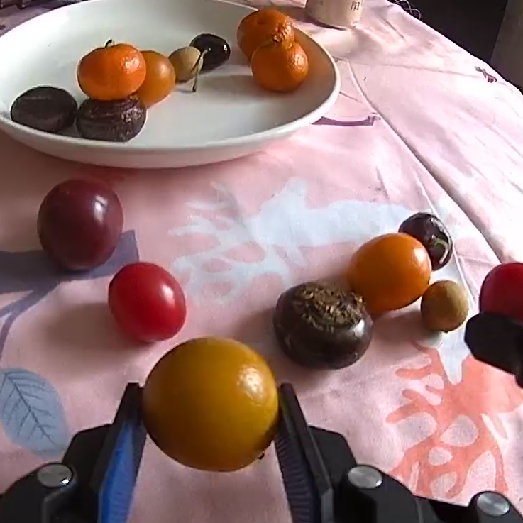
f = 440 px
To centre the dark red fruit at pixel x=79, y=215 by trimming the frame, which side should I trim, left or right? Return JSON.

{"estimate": "right"}

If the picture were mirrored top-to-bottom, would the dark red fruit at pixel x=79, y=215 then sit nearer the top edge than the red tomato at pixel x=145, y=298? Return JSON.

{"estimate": "no"}

